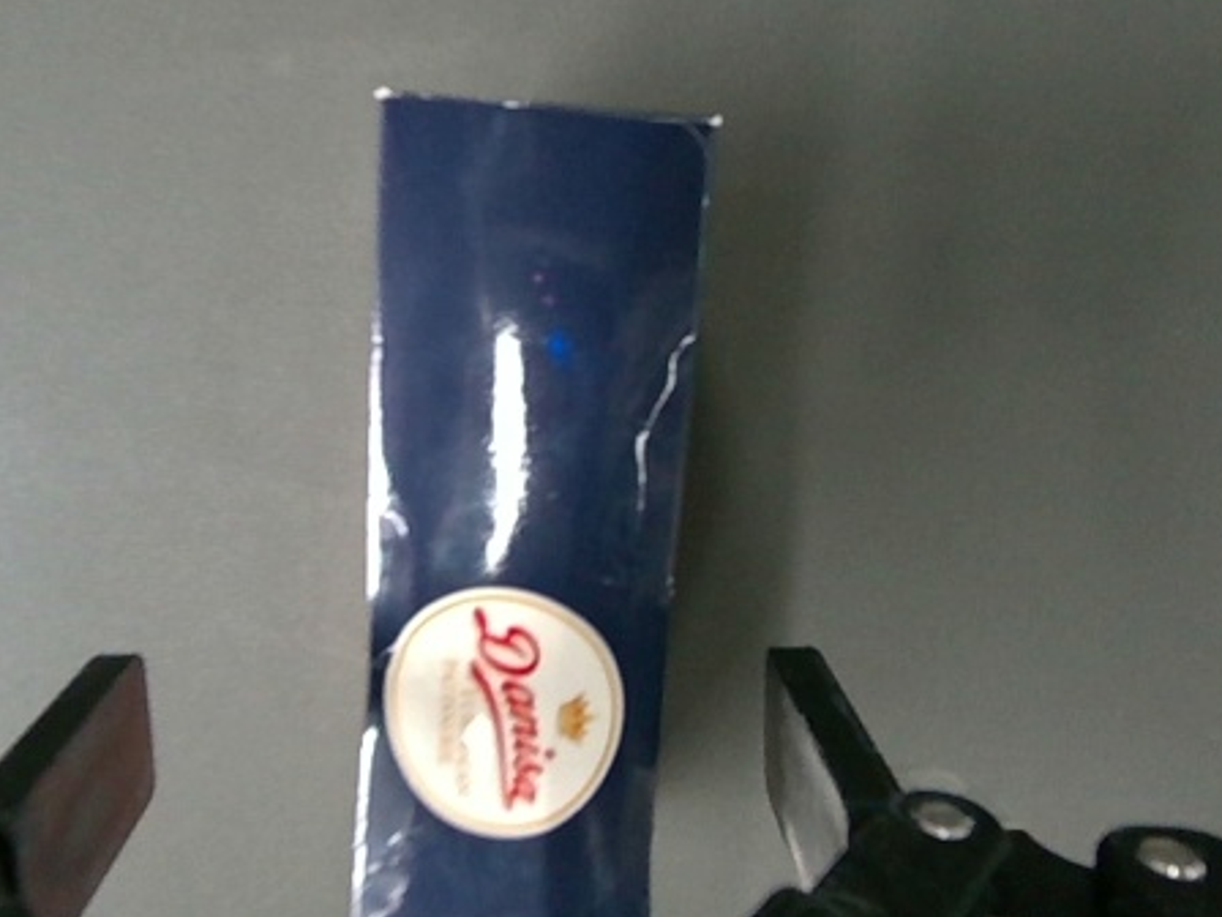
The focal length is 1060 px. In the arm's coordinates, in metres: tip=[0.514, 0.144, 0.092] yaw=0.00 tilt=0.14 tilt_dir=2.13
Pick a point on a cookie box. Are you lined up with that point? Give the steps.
Cookie box: pixel (533, 547)
Where the gripper would land: (447, 650)
Gap right in the picture ≈ 0.014 m
Gap up in the picture ≈ 0.020 m
Picture right, in the arm's axes = (cos(yaw), sin(yaw)) = (cos(0.00), sin(0.00)) = (1.000, 0.000)
Picture up, in the arm's axes = (-sin(yaw), cos(yaw)) = (0.000, 1.000)
Move = gap right × picture right + gap up × picture up = 0.014 × (1.000, 0.000) + 0.020 × (0.000, 1.000) = (0.014, 0.020) m
New position = tip + move = (0.514, 0.144) + (0.014, 0.020) = (0.528, 0.164) m
Length of the move = √(0.014² + 0.020²) = 0.024 m
Lined up (within 0.02 m)? 0.024 ≥ 0.02, so no
